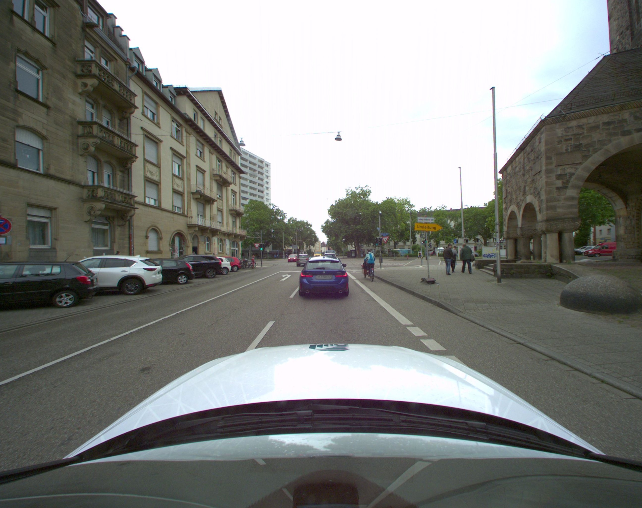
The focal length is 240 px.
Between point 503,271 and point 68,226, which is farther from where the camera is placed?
point 68,226

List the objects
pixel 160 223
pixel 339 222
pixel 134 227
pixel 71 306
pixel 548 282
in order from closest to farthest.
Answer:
1. pixel 71 306
2. pixel 548 282
3. pixel 134 227
4. pixel 160 223
5. pixel 339 222

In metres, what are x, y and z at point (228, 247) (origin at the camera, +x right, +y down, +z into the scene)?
(-14.24, -0.72, 35.47)

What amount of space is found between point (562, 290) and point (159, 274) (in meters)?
14.8

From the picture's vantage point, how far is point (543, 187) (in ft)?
34.3

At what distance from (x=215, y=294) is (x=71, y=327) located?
15.0 feet

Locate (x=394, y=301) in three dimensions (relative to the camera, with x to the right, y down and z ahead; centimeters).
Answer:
(223, 154, 772)

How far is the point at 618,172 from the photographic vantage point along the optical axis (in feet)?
40.4

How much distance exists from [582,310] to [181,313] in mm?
9846

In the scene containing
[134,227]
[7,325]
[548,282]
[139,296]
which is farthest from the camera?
[134,227]

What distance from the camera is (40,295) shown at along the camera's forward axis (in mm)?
7484

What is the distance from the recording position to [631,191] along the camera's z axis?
12904 mm

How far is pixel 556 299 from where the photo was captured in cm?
639

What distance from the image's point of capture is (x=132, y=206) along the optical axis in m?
16.6

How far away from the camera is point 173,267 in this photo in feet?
45.1

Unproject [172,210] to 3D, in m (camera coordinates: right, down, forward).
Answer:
(-14.41, -3.90, 22.64)

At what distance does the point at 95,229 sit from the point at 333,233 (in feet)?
209

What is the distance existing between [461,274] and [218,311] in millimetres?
12706

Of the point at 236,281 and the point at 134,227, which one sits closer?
the point at 236,281

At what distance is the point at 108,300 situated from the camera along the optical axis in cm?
922

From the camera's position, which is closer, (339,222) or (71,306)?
(71,306)

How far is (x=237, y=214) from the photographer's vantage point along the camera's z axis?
127 feet

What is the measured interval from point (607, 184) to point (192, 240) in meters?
33.9
